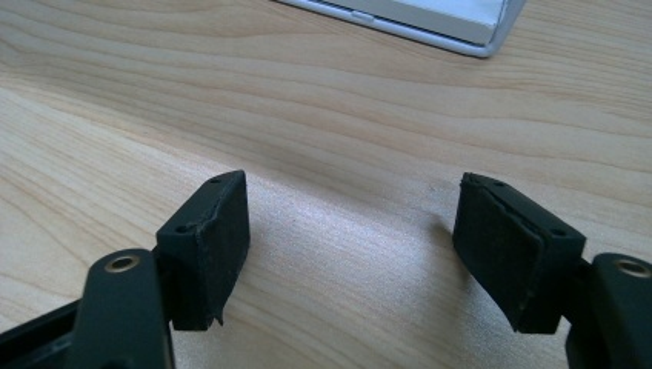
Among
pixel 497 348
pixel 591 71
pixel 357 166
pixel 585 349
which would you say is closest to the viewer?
pixel 585 349

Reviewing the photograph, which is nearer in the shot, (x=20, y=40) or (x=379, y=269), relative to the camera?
(x=379, y=269)

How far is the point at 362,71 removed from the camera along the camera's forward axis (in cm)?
14.1

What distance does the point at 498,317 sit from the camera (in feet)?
0.309

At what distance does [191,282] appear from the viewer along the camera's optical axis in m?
0.064

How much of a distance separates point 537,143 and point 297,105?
9.1 centimetres

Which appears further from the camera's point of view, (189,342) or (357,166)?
(357,166)

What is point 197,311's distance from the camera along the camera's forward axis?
6.6cm

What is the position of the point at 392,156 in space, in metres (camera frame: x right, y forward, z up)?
(0.024, 0.121, 0.010)

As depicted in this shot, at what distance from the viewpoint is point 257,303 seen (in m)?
0.096

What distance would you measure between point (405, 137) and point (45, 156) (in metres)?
0.131

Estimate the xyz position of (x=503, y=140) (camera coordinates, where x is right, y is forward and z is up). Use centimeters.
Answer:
(6.6, 12.4, 1.6)

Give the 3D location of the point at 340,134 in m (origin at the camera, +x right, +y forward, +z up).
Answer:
(0.006, 0.125, 0.019)

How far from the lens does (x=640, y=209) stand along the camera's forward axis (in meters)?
0.111

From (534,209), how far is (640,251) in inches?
2.60

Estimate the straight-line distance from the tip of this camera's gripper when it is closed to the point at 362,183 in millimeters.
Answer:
8

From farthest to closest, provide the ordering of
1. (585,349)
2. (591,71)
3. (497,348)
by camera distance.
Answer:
(591,71), (497,348), (585,349)

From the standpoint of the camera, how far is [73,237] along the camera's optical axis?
105 millimetres

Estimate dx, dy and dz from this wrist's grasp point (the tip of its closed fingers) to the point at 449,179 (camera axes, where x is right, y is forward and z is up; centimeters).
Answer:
(3.4, 0.4, 0.8)

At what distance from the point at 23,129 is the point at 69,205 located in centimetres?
4.3

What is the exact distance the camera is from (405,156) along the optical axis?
12.1cm

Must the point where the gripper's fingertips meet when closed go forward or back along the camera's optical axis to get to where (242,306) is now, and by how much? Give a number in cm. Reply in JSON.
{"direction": "back", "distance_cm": 1.7}

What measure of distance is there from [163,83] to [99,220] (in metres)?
0.061

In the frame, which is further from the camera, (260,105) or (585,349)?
(260,105)

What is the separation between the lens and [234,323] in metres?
0.093

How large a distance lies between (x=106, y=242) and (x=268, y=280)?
5.3cm

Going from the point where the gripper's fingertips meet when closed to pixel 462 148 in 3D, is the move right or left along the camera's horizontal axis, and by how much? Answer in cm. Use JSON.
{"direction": "right", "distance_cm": 4.1}
